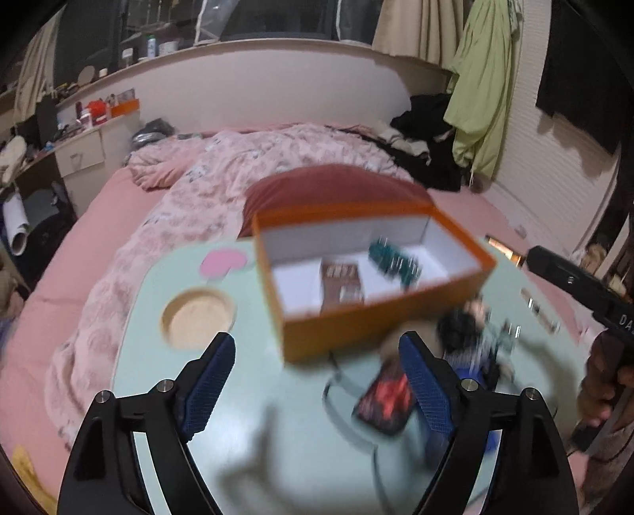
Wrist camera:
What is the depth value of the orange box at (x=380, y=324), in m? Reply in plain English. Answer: The estimated depth of the orange box at (x=380, y=324) from the camera is 0.189 m.
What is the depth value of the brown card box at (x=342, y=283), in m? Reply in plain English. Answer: The estimated depth of the brown card box at (x=342, y=283) from the camera is 0.236 m.
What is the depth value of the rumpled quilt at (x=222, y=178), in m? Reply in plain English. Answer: The estimated depth of the rumpled quilt at (x=222, y=178) from the camera is 0.628 m.
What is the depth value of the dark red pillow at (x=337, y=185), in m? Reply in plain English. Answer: The estimated depth of the dark red pillow at (x=337, y=185) from the camera is 0.354 m.
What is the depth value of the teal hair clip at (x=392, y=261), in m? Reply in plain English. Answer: The estimated depth of the teal hair clip at (x=392, y=261) from the camera is 0.264 m.
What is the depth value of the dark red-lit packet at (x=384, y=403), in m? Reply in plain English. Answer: The estimated depth of the dark red-lit packet at (x=384, y=403) from the camera is 0.143 m.
